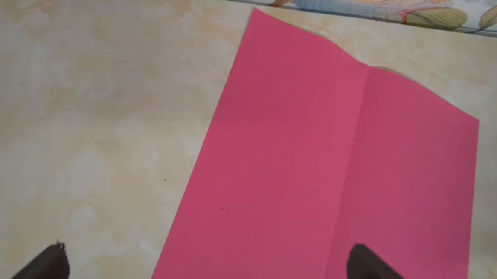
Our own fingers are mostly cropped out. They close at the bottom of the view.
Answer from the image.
The forward distance from the fingertips along the tool axis to the pink sheet at (338, 156) is 10.6 centimeters.
With the gripper as reference, the pink sheet at (338, 156) sits to the right.
